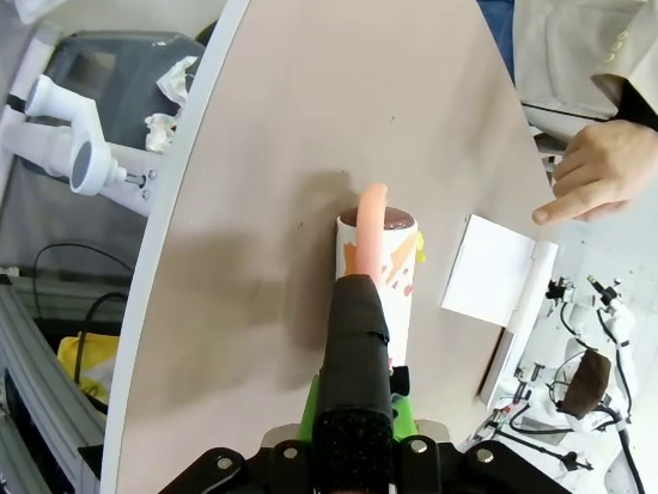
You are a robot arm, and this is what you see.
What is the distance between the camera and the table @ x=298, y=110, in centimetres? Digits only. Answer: 19.7
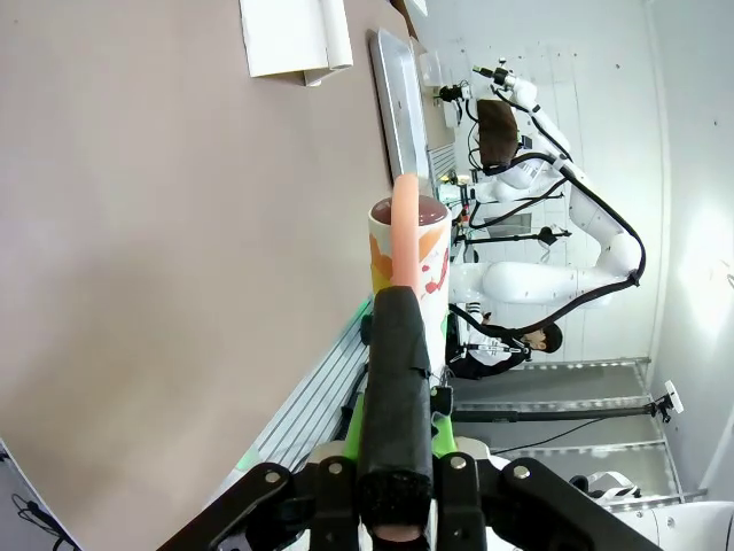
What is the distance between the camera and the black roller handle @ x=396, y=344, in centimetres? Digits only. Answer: 13.0
